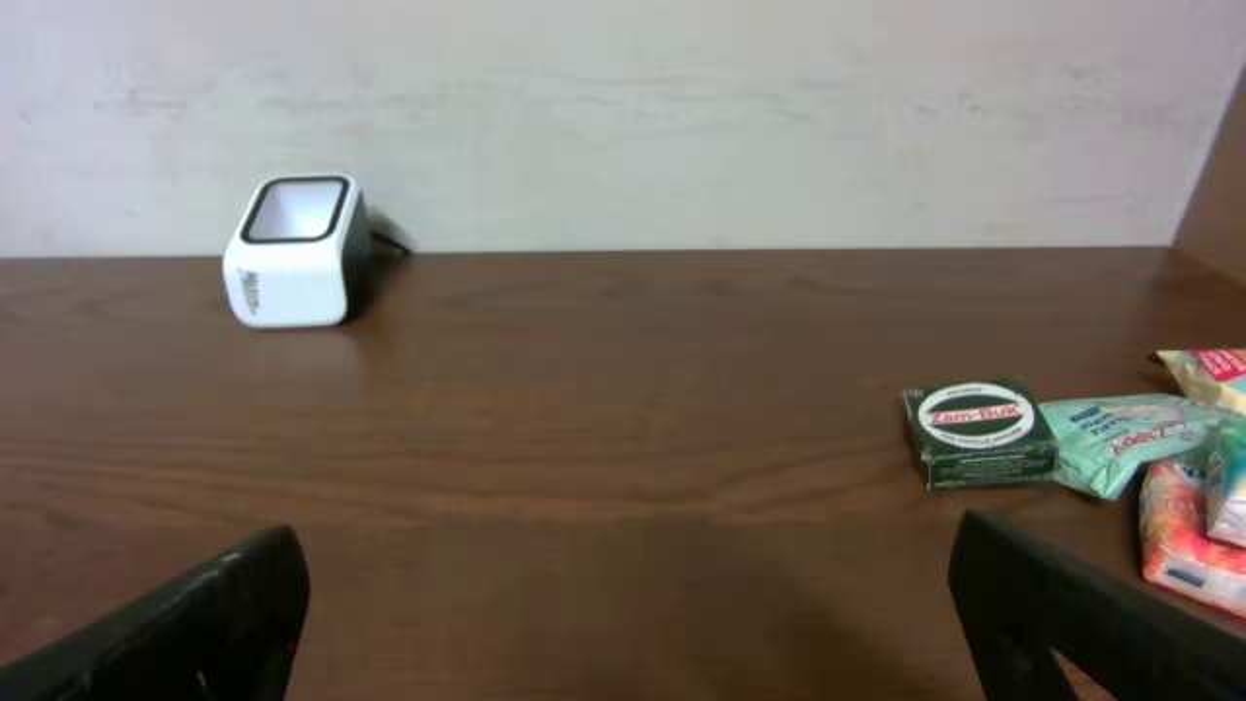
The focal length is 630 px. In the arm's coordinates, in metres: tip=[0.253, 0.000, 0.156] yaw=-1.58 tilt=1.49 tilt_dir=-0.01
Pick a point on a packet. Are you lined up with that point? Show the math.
Packet: pixel (1118, 431)
Where the gripper would land if lowered straight down: below the picture
Error right in the picture ~ 0.268 m
Error up in the picture ~ 0.209 m
Picture right, in the arm's axes = (cos(yaw), sin(yaw)) = (cos(-1.58), sin(-1.58)) = (-0.009, -1.000)
Picture up, in the arm's axes = (-sin(yaw), cos(yaw)) = (1.000, -0.009)
Move = error right * picture right + error up * picture up = 0.268 * (-0.009, -1.000) + 0.209 * (1.000, -0.009) = (0.207, -0.270) m
Target = tip + move = (0.253, 0.000) + (0.207, -0.270) = (0.460, -0.270) m
Distance to move = sqrt(0.207**2 + (-0.270)**2) = 0.340 m
Lined up (within 0.02 m)? 0.340 >= 0.02, so no
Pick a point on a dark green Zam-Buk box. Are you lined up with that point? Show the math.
Dark green Zam-Buk box: pixel (984, 439)
Where the gripper would land if lowered straight down: below the picture
Error right in the picture ~ 0.191 m
Error up in the picture ~ 0.203 m
Picture right, in the arm's axes = (cos(yaw), sin(yaw)) = (cos(-1.58), sin(-1.58)) = (-0.009, -1.000)
Picture up, in the arm's axes = (-sin(yaw), cos(yaw)) = (1.000, -0.009)
Move = error right * picture right + error up * picture up = 0.191 * (-0.009, -1.000) + 0.203 * (1.000, -0.009) = (0.201, -0.193) m
Target = tip + move = (0.253, 0.000) + (0.201, -0.193) = (0.454, -0.193) m
Distance to move = sqrt(0.201**2 + (-0.193)**2) = 0.279 m
Lined up (within 0.02 m)? 0.279 >= 0.02, so no
